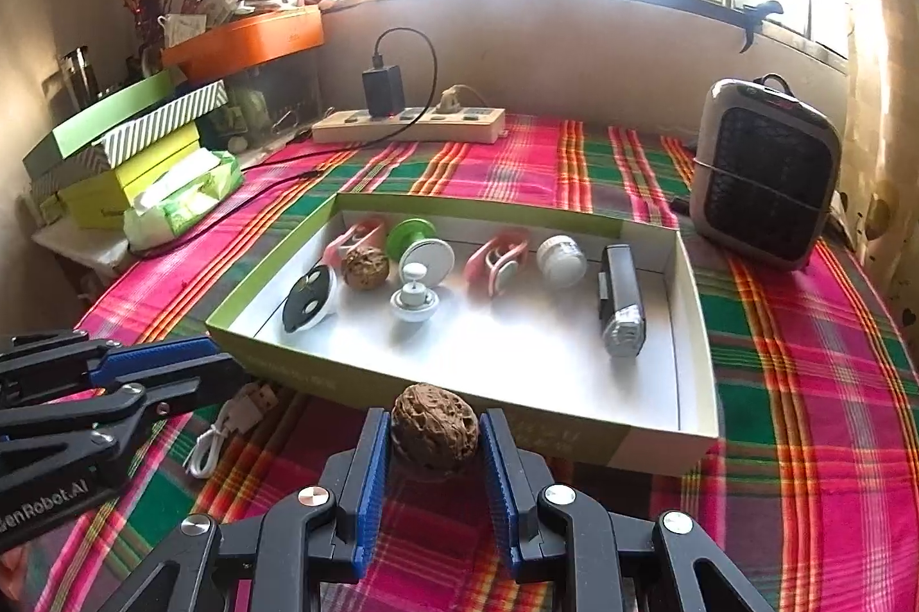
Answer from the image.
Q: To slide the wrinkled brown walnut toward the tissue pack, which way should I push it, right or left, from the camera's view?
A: left
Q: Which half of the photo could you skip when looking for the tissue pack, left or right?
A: right
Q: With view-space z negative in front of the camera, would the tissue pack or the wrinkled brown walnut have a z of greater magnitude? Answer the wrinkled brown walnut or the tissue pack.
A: the tissue pack
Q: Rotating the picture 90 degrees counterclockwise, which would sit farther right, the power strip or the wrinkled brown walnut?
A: the wrinkled brown walnut
